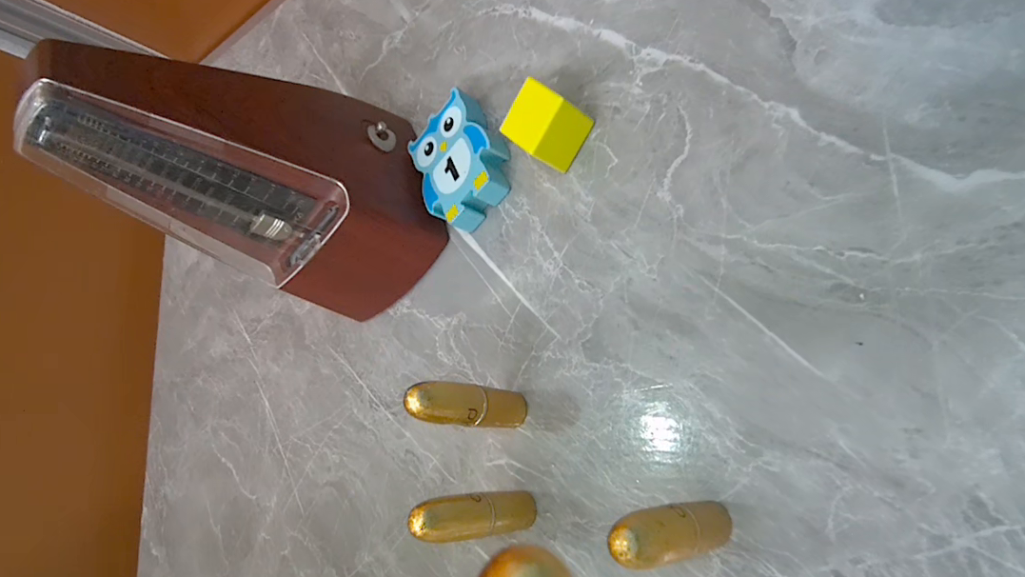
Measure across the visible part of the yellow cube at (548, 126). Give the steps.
Actual size ≈ 4.0 cm
Edge pixels: (512, 105), (580, 146)
Apparent size = √((580 - 512)² + (146 - 105)²) = 79 px
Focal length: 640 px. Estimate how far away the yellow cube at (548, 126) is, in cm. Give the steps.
Depth = focal length × actual size / apparent size = 640 × 4.0 / 79 = 32.4 cm
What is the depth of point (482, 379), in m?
0.36
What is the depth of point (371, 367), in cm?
42.2
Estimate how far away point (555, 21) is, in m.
0.36
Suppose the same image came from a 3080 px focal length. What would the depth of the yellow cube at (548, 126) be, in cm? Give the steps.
Depth = focal length × actual size / apparent size = 3080 × 4.0 / 79 = 155.9 cm
